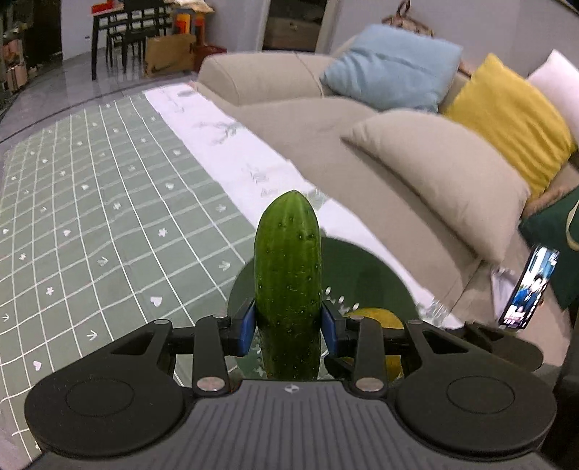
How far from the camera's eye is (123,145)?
0.478 metres

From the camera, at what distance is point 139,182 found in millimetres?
415

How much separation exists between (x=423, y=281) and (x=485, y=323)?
0.490 ft

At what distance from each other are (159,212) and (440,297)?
0.477m

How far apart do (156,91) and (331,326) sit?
888 millimetres

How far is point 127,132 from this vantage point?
1.679ft

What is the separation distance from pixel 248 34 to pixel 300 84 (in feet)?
5.366

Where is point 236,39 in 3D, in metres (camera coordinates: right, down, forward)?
(-0.472, -1.749, 1.815)

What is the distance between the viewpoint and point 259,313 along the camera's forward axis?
5.11 inches

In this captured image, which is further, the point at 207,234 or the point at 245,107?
the point at 245,107

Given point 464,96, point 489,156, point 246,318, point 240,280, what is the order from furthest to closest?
point 464,96 → point 489,156 → point 240,280 → point 246,318

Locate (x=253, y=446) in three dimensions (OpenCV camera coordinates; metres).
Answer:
(-0.007, 0.040, 0.041)

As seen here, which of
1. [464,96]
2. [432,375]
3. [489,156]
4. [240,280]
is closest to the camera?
[432,375]

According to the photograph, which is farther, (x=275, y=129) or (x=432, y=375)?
(x=275, y=129)

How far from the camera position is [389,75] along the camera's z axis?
29.84 inches

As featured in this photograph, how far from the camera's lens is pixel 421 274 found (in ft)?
1.334

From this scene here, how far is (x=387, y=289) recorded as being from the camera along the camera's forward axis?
0.935 ft

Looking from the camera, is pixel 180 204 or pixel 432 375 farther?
pixel 180 204

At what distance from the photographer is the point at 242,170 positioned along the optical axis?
1.577 feet

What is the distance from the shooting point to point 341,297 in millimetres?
307

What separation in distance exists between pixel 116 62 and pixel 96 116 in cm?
287.8

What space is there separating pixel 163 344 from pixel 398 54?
1063mm

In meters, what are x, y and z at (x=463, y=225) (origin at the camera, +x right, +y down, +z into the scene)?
(0.322, -0.031, 0.429)
